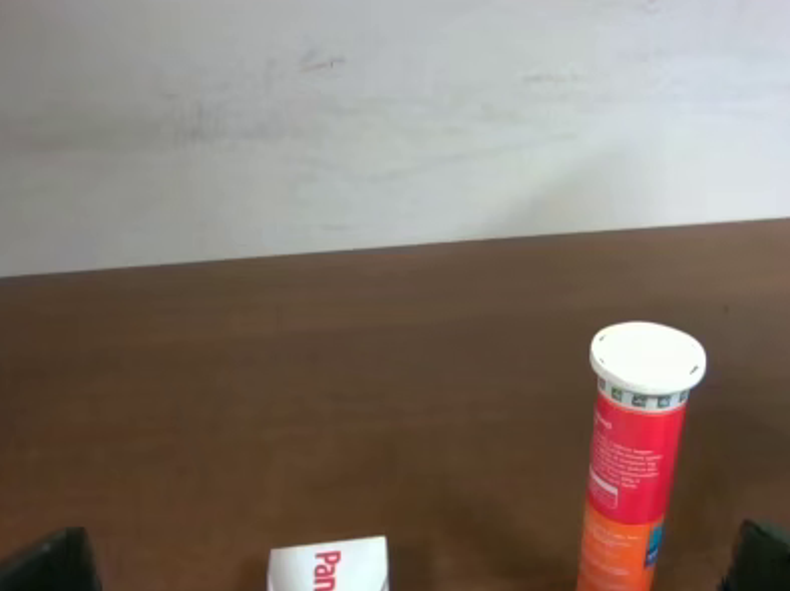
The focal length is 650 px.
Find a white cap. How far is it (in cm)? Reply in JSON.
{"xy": [646, 357], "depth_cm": 20.0}
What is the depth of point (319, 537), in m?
0.320
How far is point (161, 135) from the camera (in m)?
0.563
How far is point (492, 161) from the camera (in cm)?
59.3
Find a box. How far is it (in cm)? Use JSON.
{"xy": [325, 577], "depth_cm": 26.2}
